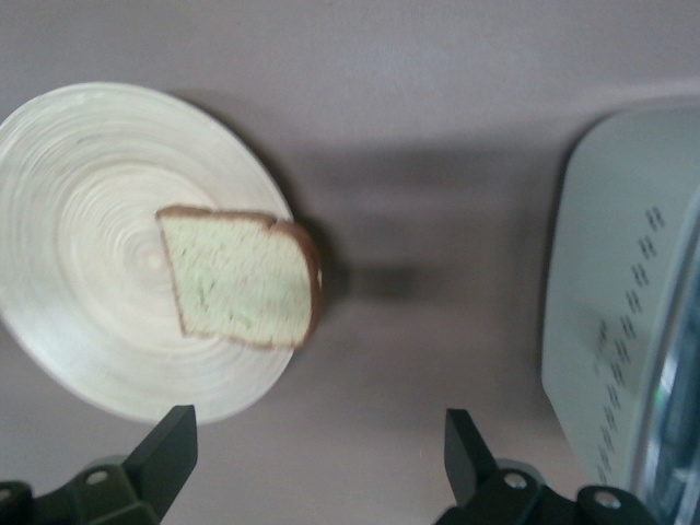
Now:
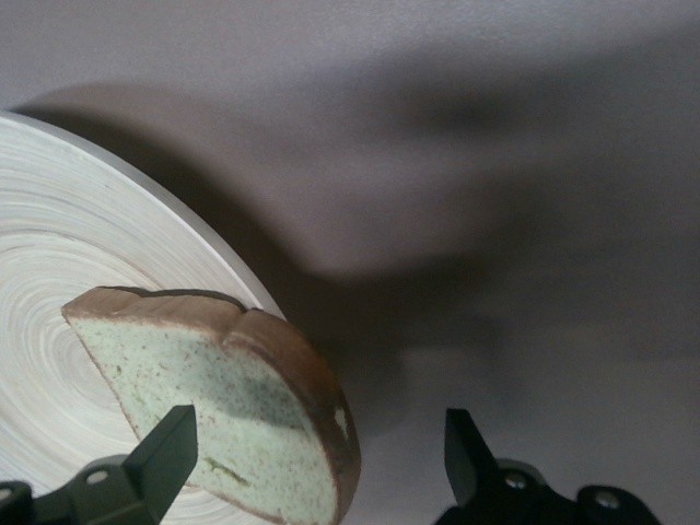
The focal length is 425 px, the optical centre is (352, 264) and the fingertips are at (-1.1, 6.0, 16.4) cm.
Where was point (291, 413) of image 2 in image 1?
[297, 269]
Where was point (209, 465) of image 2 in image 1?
[229, 316]
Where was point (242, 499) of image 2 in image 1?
[247, 337]
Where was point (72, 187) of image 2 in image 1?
[193, 141]
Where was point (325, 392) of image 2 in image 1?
[315, 265]
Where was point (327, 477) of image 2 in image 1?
[308, 305]
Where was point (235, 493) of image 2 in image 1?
[243, 333]
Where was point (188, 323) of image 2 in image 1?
[251, 218]
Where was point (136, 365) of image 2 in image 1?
[200, 248]
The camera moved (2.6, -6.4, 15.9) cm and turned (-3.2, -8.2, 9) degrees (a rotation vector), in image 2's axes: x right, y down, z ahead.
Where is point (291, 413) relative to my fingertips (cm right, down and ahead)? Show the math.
In image 1: (297, 269)
Lens distortion: small
Without the rotation = (297, 269) rotated by (3.2, 8.2, -9) degrees = (357, 249)
Shift in y = 249 − 413 = -164 px
Pixels from centre = 249 − 264 = -15 px
Depth = (focal length × move down − pixels from centre × move ahead) ÷ shift = (425 × (-6.4) − (-15) × 15.9) ÷ (-164) = (-2720 − (-238.5)) ÷ (-164) = -2481.5 ÷ (-164) = 15.1 cm
Right of the camera = (x − centre x) × depth ÷ focal length = (291 − 352) × 15.1 ÷ 425 = -2.2 cm
Down from the camera = (y − centre y) × depth ÷ focal length = (413 − 264) × 15.1 ÷ 425 = 5.3 cm
From the fingertips = (right, down, depth) − fingertips = (-2.2, 5.3, 15.1) − (-1.1, 6.0, 16.4) = (-1.1, -0.7, -1.3) cm
Between the fingers? yes
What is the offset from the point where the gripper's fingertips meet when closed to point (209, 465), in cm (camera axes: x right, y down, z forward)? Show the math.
In image 1: (229, 316)
Lens distortion: small
Without the rotation = (229, 316) rotated by (3.2, 8.2, -9) degrees = (300, 304)
Shift in y = 304 − 465 = -161 px
Pixels from centre = 304 − 264 = 40 px
Depth = (focal length × move down − pixels from centre × move ahead) ÷ shift = (425 × (-6.4) − 40 × 15.9) ÷ (-161) = (-2720 − 636) ÷ (-161) = -3356 ÷ (-161) = 20.8 cm
Right of the camera = (x − centre x) × depth ÷ focal length = (209 − 352) × 20.8 ÷ 425 = -7.0 cm
Down from the camera = (y − centre y) × depth ÷ focal length = (465 − 264) × 20.8 ÷ 425 = 9.8 cm
From the fingertips = (right, down, depth) − fingertips = (-7.0, 9.8, 20.8) − (-1.1, 6.0, 16.4) = (-5.9, 3.8, 4.4) cm
Between the fingers? no
